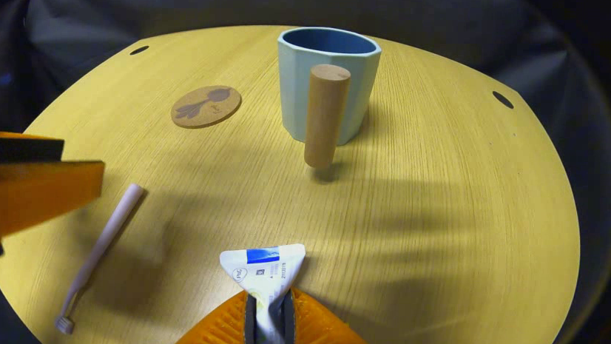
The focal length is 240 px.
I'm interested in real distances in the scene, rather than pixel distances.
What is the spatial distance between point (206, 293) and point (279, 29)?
0.581 meters

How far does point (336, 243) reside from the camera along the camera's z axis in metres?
0.162

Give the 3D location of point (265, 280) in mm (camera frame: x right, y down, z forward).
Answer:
(-21, 69, 118)

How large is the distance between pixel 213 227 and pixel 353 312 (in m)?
0.124

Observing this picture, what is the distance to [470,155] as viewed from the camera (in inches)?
9.02

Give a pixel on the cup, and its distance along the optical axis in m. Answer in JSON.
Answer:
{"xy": [328, 81], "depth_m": 0.120}

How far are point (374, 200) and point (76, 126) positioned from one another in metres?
0.459

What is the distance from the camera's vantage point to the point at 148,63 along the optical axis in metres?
0.373

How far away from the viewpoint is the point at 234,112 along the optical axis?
249 millimetres

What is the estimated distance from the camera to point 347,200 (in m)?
0.185

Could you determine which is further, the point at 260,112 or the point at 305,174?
the point at 260,112

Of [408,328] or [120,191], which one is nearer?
[408,328]

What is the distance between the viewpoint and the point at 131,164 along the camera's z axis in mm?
200

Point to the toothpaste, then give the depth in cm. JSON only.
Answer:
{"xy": [265, 268], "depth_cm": 12.6}

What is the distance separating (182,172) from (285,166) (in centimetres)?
9.5

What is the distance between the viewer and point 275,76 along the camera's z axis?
0.996 feet

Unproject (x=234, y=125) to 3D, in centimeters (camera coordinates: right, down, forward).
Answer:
(-7.3, -5.7, 23.6)

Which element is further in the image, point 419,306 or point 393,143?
point 393,143

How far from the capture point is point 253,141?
0.728 ft
